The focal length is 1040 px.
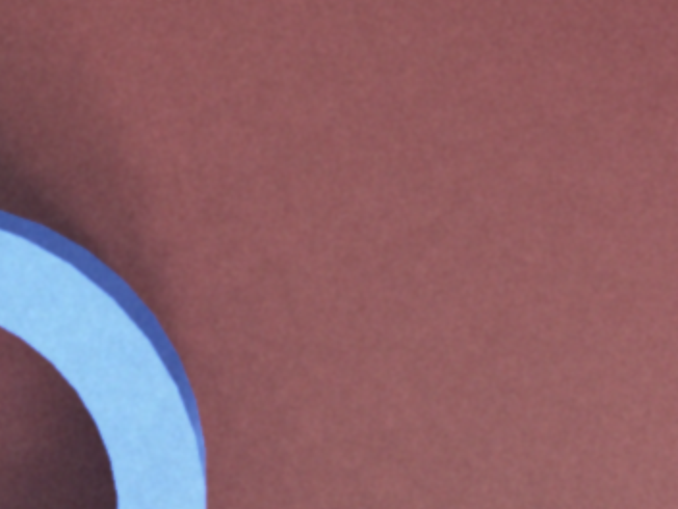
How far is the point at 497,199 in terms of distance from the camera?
20.4 centimetres

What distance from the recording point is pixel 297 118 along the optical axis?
19.8cm

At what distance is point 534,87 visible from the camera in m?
0.203

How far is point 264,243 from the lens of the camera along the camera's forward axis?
19.9 centimetres

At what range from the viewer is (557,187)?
205mm

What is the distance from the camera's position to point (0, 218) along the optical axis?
0.182 meters
